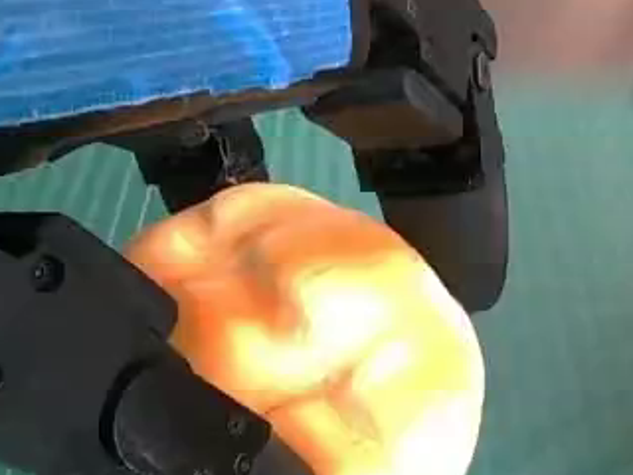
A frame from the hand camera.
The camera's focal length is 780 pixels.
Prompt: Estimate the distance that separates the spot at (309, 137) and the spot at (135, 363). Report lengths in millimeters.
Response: 248 mm

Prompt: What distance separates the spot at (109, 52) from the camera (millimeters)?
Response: 65 mm

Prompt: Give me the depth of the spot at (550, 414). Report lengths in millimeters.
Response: 239 mm

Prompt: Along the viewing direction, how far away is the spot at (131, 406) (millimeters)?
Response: 89 mm

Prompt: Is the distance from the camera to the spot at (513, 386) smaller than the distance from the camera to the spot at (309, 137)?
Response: Yes

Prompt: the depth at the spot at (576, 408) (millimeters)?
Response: 240 mm

